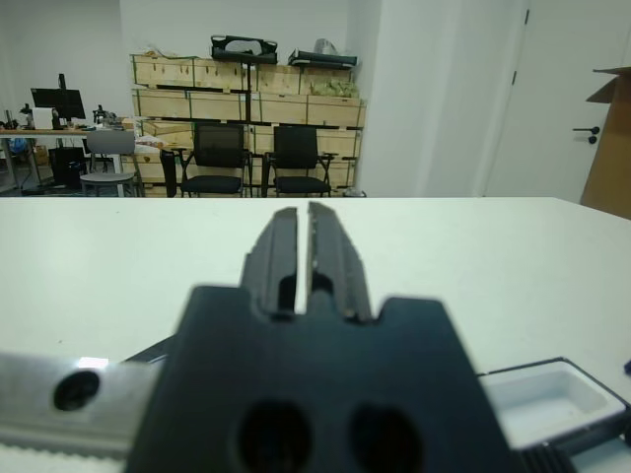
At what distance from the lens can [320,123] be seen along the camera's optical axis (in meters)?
2.730

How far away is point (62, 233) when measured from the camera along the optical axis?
411 millimetres

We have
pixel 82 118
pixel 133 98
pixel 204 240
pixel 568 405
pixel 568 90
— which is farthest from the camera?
pixel 82 118

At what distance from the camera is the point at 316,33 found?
291.8 cm

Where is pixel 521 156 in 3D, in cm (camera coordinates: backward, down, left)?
(-241.5, -68.3, -186.2)

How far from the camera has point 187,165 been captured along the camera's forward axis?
96.31 inches

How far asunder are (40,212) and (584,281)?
31.70 inches

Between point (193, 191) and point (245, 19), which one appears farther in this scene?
point (245, 19)

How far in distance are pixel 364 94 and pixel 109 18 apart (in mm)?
3100

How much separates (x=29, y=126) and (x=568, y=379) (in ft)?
14.039

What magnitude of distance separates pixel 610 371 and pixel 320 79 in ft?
9.508

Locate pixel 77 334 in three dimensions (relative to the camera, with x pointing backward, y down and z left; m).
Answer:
(-0.225, 0.075, 0.172)

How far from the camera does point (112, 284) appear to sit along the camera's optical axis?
295mm

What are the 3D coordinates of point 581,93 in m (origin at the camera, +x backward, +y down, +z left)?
(-1.940, -1.001, -1.954)

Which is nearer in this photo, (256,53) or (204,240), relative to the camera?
(204,240)

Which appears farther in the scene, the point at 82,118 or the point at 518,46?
the point at 82,118

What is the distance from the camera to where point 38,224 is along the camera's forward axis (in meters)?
0.441

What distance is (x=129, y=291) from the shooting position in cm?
28.4

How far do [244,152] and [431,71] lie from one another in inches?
68.22

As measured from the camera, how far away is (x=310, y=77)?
2630 mm

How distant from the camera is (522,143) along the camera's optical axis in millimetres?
2401

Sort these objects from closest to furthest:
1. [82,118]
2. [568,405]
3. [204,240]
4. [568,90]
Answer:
[568,405]
[204,240]
[568,90]
[82,118]

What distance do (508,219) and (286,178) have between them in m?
2.089
